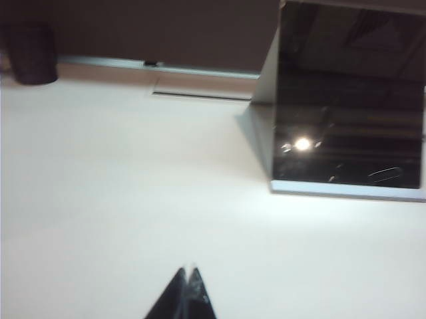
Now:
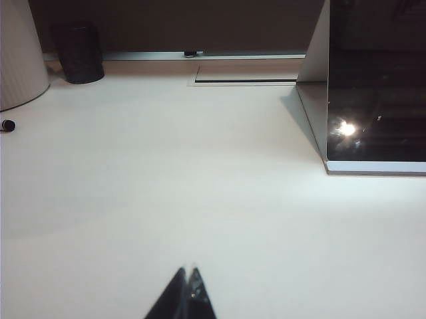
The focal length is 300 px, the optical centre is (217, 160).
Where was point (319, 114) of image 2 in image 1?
[268, 136]
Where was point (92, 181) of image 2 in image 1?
[37, 191]
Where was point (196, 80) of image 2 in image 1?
[154, 92]
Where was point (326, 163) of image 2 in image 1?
[271, 182]
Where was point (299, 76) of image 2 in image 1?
[253, 96]
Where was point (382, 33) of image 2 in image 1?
[324, 68]
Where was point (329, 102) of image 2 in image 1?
[275, 127]
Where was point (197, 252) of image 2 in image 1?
[143, 267]
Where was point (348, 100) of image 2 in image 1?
[293, 125]
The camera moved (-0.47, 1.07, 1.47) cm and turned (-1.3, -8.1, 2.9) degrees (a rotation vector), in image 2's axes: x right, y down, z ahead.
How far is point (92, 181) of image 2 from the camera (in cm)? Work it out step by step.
In image 1: (37, 191)
Lens distortion: small
Without the rotation = (37, 191) rotated by (1.3, 8.1, -2.9) degrees = (92, 190)
Disparity in y = 190 − 181 = 9 px, too small to triangulate
Depth by eye ≈ 33.5 cm
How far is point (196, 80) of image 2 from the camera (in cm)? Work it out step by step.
In image 1: (154, 92)
Lens distortion: small
Without the rotation = (154, 92) rotated by (1.3, 8.1, -2.9) degrees = (194, 88)
Disparity in y = 88 − 80 = 8 px, too small to triangulate
Depth by eye ≈ 56.1 cm
